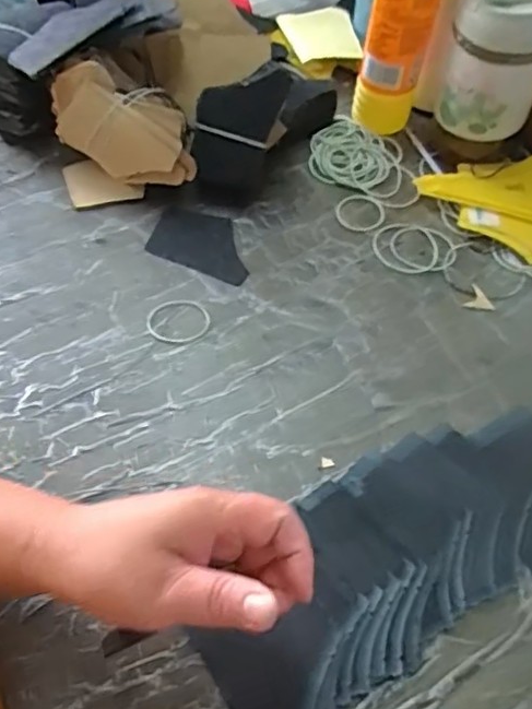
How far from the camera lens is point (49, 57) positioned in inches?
20.58

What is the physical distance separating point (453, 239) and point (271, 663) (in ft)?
1.21

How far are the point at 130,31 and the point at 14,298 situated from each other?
9.42 inches

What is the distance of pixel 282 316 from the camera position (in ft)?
1.70

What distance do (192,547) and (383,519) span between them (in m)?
0.17

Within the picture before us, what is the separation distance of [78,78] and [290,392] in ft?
1.00

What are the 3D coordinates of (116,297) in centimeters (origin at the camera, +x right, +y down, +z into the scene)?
(-12.3, -4.4, 52.1)

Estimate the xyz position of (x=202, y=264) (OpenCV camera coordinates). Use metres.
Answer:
(-0.055, -0.073, 0.542)

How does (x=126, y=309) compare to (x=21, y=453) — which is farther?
(x=126, y=309)

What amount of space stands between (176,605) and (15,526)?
0.289 ft

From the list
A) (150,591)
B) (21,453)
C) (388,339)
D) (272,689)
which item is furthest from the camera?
(388,339)

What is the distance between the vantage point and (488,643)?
1.296ft

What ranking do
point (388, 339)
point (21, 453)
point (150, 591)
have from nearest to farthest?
point (150, 591) < point (21, 453) < point (388, 339)

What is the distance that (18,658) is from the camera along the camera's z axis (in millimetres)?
371

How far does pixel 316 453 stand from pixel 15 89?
1.340ft

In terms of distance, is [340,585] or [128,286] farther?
[128,286]

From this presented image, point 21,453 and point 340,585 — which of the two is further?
point 21,453

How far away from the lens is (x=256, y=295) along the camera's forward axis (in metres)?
0.53

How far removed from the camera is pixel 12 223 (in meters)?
0.56

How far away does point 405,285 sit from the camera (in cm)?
54.0

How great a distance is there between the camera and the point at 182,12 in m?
0.57

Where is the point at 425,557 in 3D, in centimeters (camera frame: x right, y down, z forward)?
(9.9, 13.0, 41.6)

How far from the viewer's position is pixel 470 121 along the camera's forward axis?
572 mm
